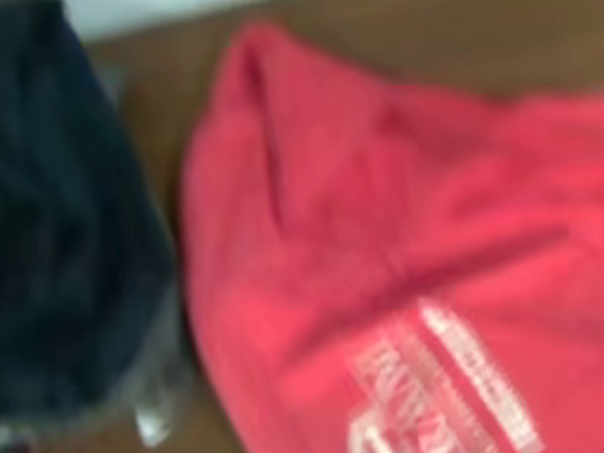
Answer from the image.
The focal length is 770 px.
depth reading for the spot at pixel 581,207:
44.7 centimeters.
the spot at pixel 478,325 distance to camera:
44.2 centimeters.
deeper object, the spot at pixel 318,388 vs the spot at pixel 210,36:
The spot at pixel 210,36.
